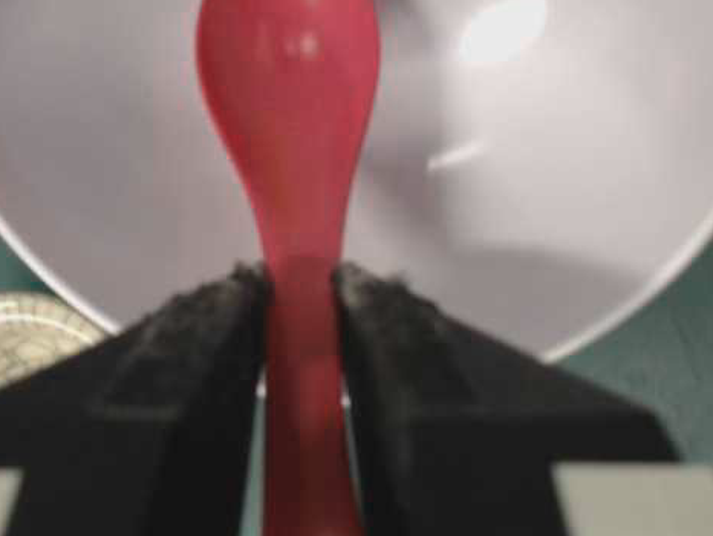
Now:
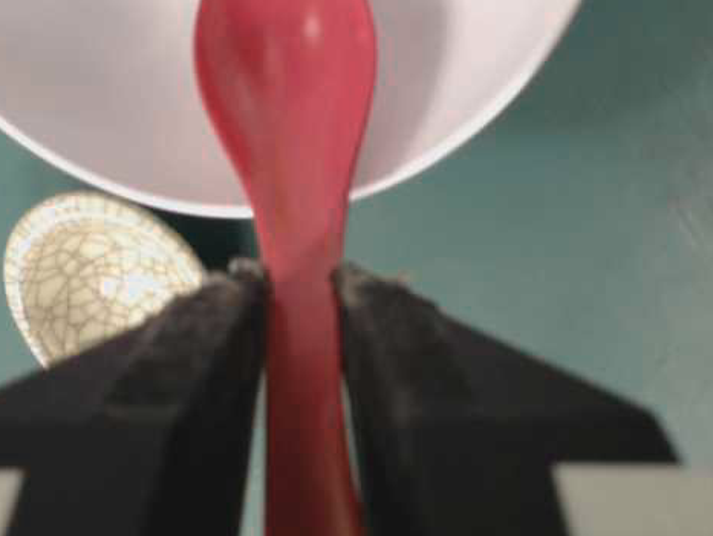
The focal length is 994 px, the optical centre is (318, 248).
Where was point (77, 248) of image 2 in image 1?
[14, 347]
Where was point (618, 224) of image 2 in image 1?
hidden
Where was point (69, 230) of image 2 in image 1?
[15, 331]
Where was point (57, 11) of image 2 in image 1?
[83, 110]
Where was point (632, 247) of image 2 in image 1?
hidden
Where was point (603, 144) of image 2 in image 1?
[598, 360]
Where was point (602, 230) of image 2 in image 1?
hidden
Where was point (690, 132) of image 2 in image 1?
[686, 367]
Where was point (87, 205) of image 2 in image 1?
[46, 311]
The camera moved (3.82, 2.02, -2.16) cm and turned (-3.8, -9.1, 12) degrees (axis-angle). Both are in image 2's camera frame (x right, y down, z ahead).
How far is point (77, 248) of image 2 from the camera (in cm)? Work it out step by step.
Same point in image 1: (14, 347)
Lens distortion: small
Without the rotation = (14, 347) rotated by (3.8, 9.1, -12) degrees = (199, 321)
Shift in x = 199 - 77 = 122 px
Pixels from centre = 199 - 318 = -119 px
Depth = (focal length · move right - pixels from centre · move ahead) / shift = (994 · 3.82 - (-119) · (-2.16)) / 122 = (3797.08 - 257.04) / 122 = 3540.04 / 122 = 29.0 cm
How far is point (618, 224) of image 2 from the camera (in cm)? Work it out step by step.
Same point in image 1: hidden, so can't triangulate
Depth by eye ≈ 27.0 cm
